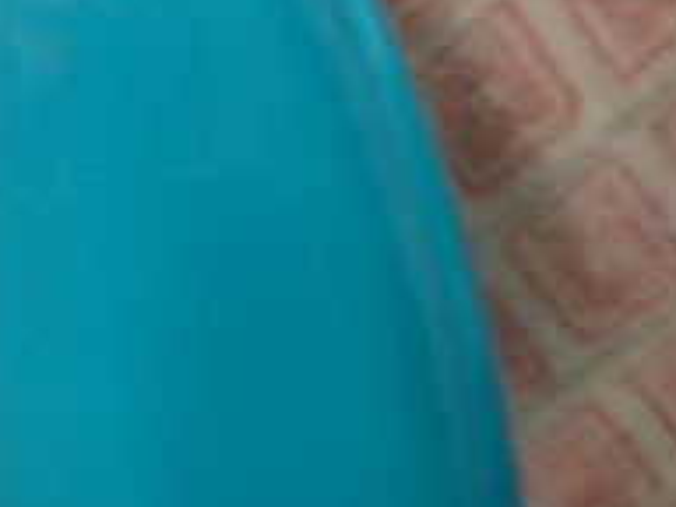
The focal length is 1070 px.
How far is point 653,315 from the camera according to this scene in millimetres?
126

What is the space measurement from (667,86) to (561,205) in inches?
0.72

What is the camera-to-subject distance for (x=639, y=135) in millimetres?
121

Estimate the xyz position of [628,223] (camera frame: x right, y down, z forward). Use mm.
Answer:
(34, -4, 124)

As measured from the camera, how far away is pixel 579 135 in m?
0.124

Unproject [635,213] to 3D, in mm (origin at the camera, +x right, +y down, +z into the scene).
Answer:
(35, -5, 123)

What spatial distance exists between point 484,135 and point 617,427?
4.0 cm

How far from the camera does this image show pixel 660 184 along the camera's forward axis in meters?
0.122

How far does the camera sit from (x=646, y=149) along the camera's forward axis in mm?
121

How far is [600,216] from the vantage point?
0.125 m

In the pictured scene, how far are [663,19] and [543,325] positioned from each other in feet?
0.128

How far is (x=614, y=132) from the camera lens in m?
0.123

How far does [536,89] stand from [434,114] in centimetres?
1.3

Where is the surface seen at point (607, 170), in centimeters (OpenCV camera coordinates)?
(3.1, -1.0, 12.4)

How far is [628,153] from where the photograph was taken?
122 millimetres

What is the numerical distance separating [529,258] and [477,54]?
1.00 inches

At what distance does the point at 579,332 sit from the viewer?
130 mm
